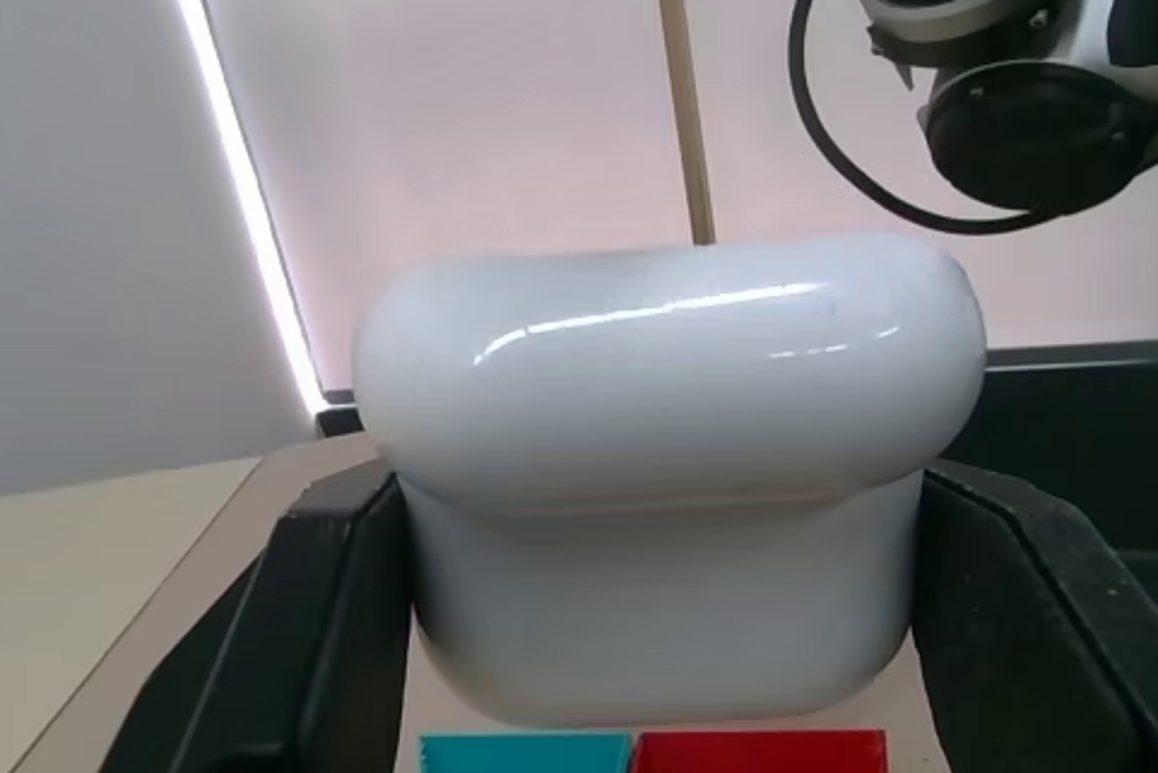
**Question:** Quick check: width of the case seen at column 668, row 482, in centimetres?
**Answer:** 4.7

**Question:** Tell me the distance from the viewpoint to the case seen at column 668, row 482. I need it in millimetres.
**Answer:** 79

